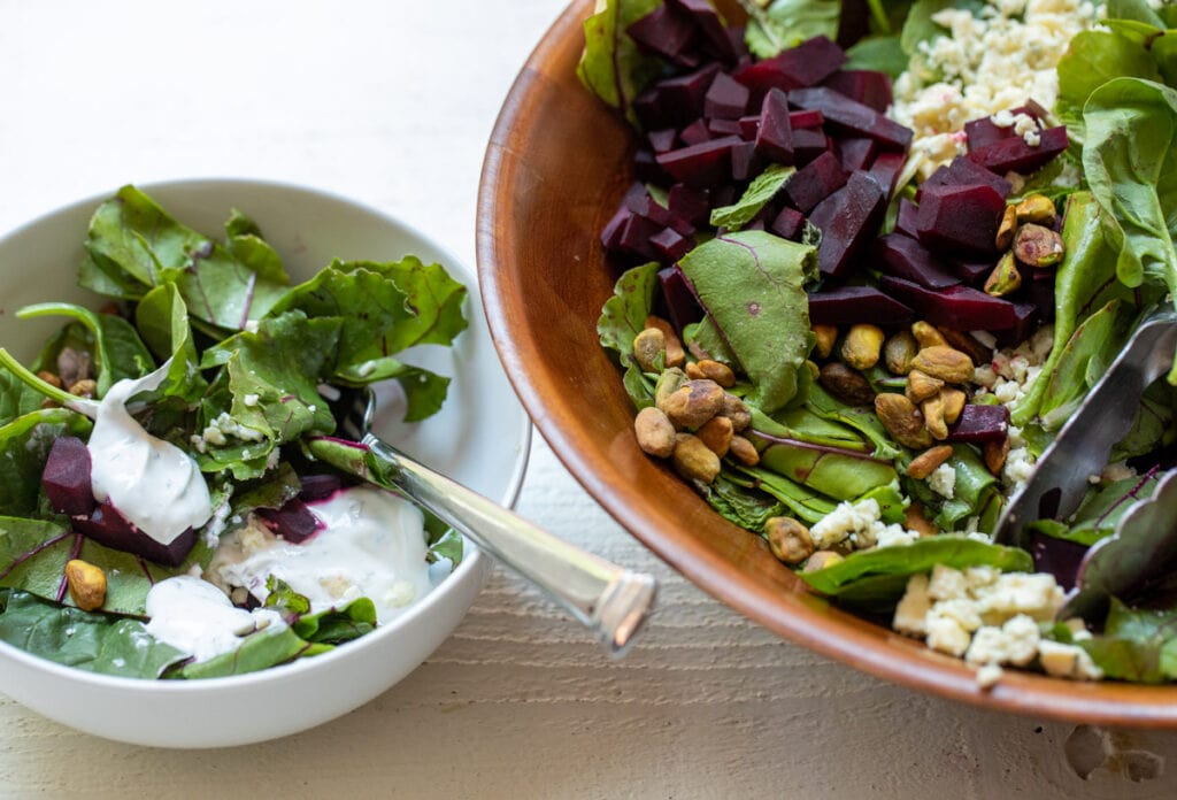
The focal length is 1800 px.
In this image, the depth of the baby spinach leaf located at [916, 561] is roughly eighteen inches.
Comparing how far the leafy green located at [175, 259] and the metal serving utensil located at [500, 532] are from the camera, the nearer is the metal serving utensil.
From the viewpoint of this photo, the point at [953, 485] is twenty inches away.
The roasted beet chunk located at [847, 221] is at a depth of twenty-one inches.
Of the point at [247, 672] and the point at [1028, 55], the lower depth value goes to the point at [247, 672].
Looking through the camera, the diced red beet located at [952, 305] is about twenty inches away.
